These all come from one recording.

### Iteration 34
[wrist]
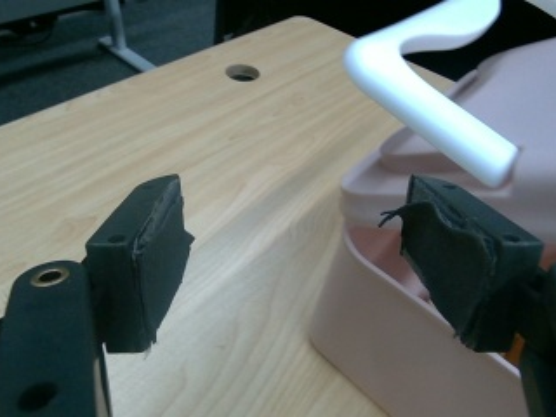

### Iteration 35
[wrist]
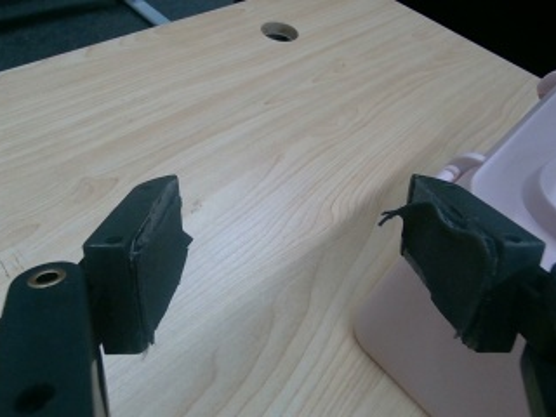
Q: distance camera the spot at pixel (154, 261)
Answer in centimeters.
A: ~8.1 cm
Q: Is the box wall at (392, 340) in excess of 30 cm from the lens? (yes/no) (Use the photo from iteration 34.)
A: No
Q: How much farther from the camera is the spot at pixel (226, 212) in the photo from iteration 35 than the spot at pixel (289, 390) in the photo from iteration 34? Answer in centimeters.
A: 4.2 cm
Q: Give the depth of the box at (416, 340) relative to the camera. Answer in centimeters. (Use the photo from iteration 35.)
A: ~20.7 cm
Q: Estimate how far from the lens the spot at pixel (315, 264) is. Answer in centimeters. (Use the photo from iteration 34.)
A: ~33.6 cm
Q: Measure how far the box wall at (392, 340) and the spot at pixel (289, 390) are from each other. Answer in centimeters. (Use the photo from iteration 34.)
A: ~9.3 cm
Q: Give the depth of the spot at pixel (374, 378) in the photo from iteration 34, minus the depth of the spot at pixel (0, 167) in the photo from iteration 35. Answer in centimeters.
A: -4.6 cm
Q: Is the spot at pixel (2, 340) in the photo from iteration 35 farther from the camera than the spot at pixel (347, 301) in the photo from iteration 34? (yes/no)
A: No
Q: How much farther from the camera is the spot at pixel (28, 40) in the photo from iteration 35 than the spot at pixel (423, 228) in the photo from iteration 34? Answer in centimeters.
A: 131.8 cm
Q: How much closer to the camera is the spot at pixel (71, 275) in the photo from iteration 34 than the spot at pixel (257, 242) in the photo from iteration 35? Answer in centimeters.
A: 22.3 cm
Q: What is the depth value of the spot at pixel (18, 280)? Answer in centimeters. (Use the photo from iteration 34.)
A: ~6.7 cm
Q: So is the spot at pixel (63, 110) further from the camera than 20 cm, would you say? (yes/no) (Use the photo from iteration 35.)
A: Yes
